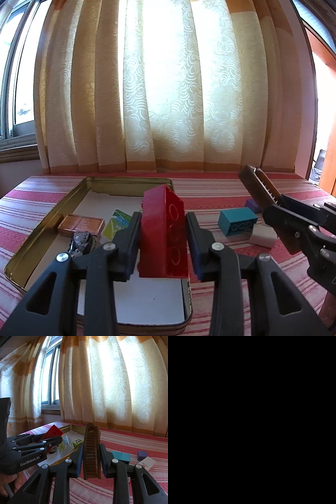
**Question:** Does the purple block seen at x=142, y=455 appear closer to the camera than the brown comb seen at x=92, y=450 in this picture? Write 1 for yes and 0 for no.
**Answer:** 0

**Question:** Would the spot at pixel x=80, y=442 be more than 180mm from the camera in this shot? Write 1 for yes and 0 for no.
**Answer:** 1

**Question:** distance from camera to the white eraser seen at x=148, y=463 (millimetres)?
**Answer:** 144mm

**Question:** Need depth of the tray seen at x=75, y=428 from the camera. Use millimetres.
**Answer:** 441mm

